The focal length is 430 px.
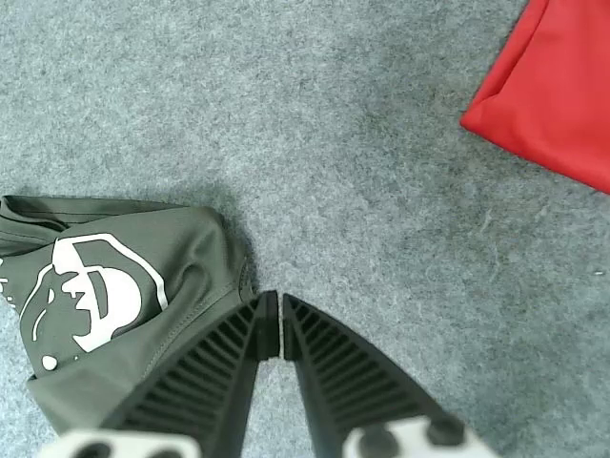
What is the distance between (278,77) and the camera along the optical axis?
11.22 inches

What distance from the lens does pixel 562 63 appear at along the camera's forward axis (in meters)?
0.26

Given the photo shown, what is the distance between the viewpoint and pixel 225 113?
0.29 meters

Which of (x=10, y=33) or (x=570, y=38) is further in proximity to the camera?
(x=10, y=33)

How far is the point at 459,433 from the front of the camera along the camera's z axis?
2.95 inches

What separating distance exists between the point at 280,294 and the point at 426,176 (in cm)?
12.0

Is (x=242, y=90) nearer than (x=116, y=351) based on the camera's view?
No

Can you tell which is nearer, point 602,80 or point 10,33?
point 602,80

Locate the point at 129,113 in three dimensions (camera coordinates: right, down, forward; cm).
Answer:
(-12.2, -8.2, 30.3)

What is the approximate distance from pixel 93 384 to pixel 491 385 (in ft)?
0.80

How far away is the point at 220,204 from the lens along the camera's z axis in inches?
11.50

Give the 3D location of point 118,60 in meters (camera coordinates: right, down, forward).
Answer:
(-0.130, -0.119, 0.304)

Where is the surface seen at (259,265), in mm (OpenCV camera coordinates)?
(-29, 24, 288)

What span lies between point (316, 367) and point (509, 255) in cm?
20.4

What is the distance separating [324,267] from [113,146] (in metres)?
0.17

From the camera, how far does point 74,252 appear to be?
0.27m

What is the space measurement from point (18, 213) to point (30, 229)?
17 mm

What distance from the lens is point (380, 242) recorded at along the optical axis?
0.27 metres

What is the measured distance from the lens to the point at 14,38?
31.9 centimetres

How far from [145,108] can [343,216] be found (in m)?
0.16

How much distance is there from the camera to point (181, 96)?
29.7cm
